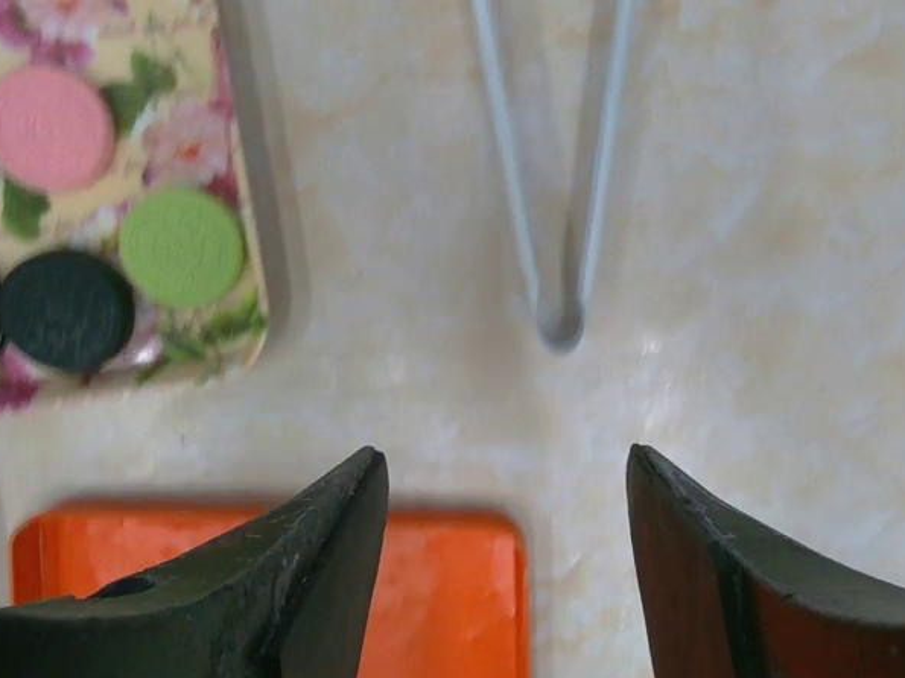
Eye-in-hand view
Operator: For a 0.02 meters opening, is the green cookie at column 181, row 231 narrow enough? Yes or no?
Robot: no
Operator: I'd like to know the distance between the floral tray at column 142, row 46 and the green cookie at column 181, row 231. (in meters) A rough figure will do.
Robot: Straight line: 0.07 meters.
